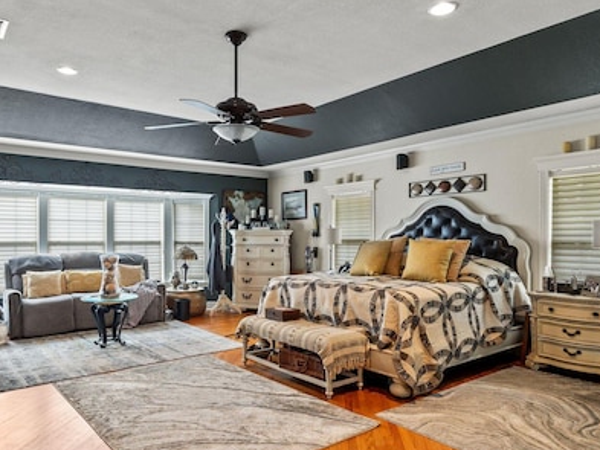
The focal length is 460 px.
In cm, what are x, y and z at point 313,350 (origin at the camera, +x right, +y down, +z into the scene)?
(10, 104, 379)

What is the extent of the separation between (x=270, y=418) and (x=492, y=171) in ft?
12.7

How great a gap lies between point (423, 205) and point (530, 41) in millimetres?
2489

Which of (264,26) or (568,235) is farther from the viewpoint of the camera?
(568,235)

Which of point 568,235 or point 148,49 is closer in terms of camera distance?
point 148,49

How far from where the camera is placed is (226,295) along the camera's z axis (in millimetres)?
8110

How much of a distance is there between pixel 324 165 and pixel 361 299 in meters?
3.77

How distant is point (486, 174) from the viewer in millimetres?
5562

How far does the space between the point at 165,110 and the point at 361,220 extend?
3.26 m

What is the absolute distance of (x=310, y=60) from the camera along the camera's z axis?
4.22 metres

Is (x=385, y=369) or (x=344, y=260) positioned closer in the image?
(x=385, y=369)

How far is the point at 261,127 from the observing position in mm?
3879

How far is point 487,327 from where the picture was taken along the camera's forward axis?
4.49 meters

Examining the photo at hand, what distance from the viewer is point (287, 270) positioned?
764cm

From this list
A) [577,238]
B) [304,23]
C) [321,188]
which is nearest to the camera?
[304,23]

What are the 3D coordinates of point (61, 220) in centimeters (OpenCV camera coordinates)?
(-365, -7, 668)

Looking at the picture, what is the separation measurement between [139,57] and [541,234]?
440 centimetres

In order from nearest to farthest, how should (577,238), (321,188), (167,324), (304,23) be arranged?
(304,23)
(577,238)
(167,324)
(321,188)

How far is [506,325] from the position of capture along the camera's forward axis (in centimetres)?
470

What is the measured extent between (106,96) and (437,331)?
4.28 meters

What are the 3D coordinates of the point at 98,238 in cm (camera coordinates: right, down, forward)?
(-324, 22, 704)

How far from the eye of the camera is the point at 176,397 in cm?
356

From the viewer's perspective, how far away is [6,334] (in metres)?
5.22
